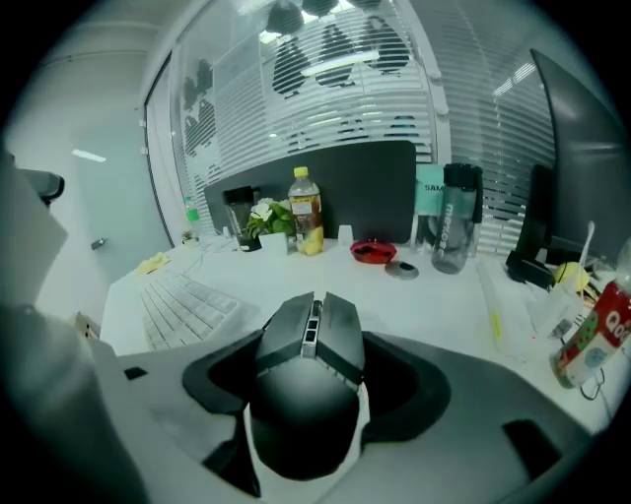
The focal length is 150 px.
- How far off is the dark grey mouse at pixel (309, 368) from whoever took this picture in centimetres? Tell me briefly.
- 7.2 centimetres.
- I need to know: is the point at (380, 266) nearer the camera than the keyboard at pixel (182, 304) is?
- no
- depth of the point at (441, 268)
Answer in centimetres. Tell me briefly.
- 24.3 centimetres, roughly.
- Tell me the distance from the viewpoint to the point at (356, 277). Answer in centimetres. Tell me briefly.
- 27.2 centimetres or so.
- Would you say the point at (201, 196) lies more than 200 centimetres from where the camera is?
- no
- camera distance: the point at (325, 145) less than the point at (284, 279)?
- no
